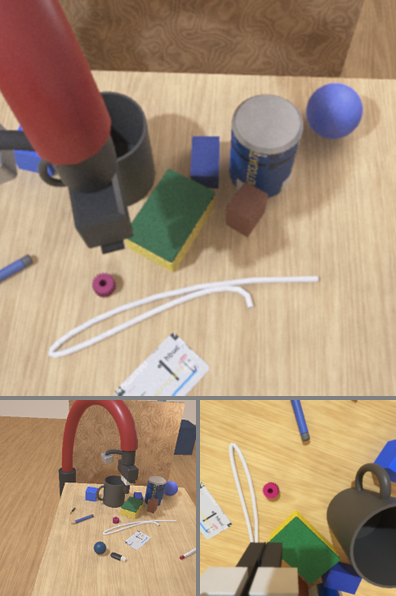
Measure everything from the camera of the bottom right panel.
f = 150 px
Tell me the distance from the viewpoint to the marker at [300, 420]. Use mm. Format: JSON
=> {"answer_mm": 202}
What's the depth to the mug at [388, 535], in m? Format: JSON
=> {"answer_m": 0.217}
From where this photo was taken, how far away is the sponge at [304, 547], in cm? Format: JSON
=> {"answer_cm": 21.4}
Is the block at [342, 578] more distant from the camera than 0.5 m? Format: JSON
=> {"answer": false}
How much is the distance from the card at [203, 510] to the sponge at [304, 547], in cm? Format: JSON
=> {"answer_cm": 17.5}
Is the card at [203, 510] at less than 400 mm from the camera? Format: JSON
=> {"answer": true}
